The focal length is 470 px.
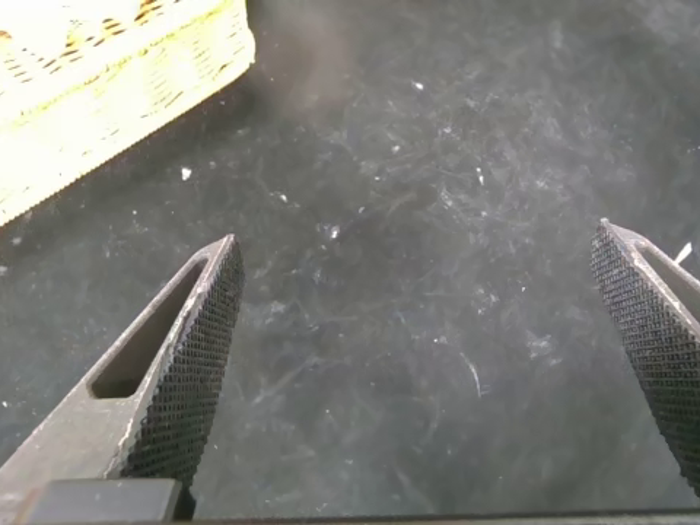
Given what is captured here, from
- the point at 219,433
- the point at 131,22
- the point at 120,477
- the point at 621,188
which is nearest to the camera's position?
the point at 120,477

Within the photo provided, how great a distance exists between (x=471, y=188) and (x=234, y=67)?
163mm

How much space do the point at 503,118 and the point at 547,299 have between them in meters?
0.125

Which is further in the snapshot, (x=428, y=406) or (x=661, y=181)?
(x=661, y=181)

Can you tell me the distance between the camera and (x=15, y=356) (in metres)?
0.237

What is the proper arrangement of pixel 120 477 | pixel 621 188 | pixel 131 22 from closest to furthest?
pixel 120 477 → pixel 131 22 → pixel 621 188

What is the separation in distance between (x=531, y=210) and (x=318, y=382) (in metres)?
0.170

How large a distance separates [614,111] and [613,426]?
21.6cm

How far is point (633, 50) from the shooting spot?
0.343 meters

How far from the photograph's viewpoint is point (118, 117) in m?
0.252

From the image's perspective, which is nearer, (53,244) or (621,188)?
(53,244)

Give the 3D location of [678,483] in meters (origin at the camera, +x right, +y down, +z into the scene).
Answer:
(0.190, 0.127, 0.258)

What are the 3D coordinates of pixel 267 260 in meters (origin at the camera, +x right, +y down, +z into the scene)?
(-0.045, -0.001, 0.266)

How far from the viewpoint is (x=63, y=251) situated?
0.832 ft

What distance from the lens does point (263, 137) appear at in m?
0.285

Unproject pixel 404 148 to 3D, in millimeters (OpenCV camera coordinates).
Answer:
(35, -72, 296)

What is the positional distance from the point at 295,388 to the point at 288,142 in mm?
144

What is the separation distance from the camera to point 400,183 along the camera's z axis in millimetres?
289

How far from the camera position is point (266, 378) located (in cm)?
24.9

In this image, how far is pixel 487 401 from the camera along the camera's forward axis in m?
0.258

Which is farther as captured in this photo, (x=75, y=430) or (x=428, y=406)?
(x=428, y=406)

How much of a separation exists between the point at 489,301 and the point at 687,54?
0.887ft

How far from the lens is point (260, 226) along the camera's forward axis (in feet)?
0.887
